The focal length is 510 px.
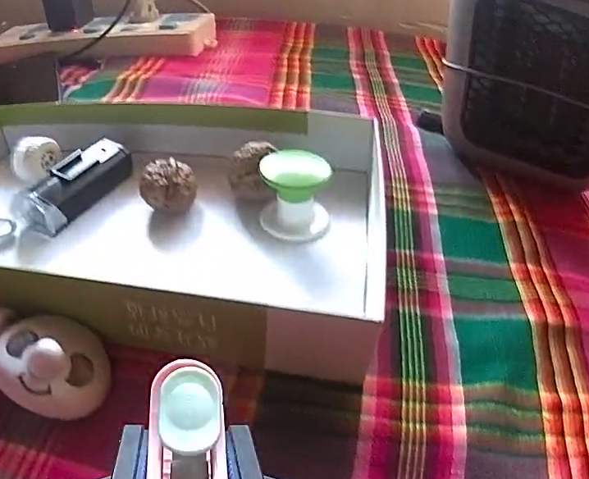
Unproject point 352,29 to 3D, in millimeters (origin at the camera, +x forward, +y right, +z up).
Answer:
(539, 74, 237)

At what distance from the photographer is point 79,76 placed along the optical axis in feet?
1.35

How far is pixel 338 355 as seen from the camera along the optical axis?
0.558ft

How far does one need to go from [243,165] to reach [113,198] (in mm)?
74

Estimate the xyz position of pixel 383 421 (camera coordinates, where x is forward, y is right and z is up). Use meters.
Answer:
(0.168, 0.033, -0.062)

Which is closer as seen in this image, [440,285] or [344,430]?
[344,430]

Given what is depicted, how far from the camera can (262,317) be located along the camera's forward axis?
6.42 inches

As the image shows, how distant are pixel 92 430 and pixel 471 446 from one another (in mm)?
135

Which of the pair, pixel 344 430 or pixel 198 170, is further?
pixel 198 170

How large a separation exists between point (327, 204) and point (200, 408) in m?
0.17

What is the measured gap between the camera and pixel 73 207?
9.44 inches

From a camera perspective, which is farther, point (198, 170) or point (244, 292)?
point (198, 170)

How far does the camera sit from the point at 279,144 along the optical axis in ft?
0.93

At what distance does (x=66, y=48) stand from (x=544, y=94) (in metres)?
0.43

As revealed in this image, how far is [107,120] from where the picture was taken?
0.29 metres

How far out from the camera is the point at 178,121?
282 mm

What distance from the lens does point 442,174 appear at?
0.30 metres

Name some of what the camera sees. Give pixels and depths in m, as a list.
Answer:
- plaid cloth [554,421]: 0.172 m
- white smiley-face toy [49,366]: 0.150 m
- charger [65,1]: 0.445 m
- grey heater [541,79]: 0.260 m
- box [53,296]: 0.171 m
- green-topped spool [295,193]: 0.230 m
